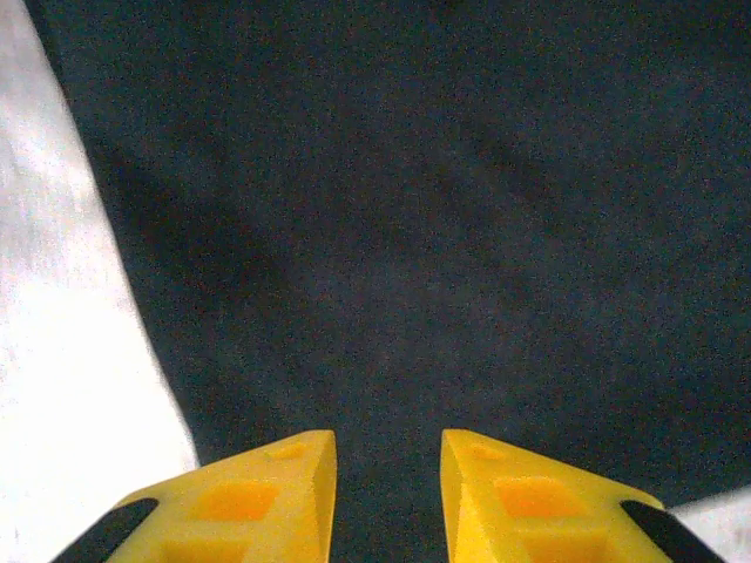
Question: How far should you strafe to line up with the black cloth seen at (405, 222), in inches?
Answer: 0.2 inches right, more or less.

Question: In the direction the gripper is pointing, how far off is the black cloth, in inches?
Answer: The black cloth: 2.8 inches.

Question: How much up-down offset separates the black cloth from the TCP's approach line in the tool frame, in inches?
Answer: Around 1.0 inches up, I think.

